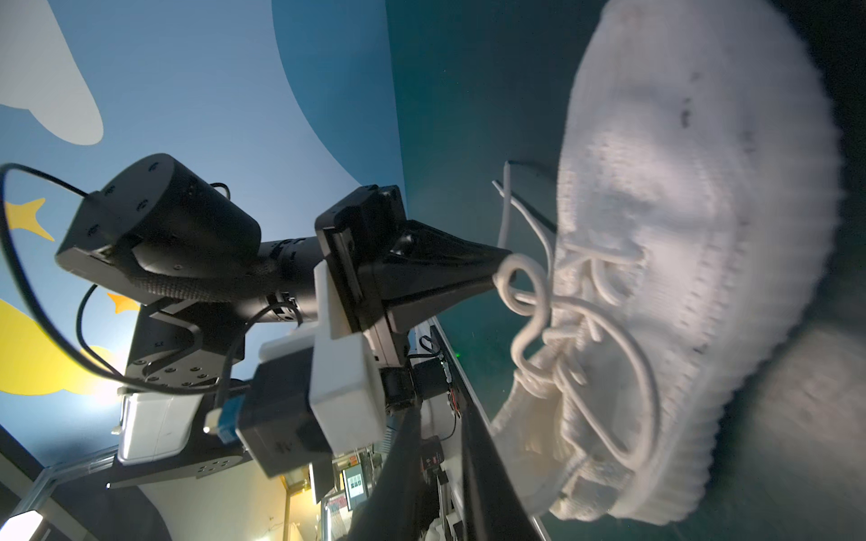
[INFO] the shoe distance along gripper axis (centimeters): 3
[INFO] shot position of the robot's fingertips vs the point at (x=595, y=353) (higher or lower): lower
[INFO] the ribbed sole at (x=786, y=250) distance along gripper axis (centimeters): 2
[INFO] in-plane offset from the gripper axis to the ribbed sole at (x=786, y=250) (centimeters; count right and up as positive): (11, 4)
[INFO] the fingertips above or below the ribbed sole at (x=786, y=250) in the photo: below
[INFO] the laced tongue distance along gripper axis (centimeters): 4
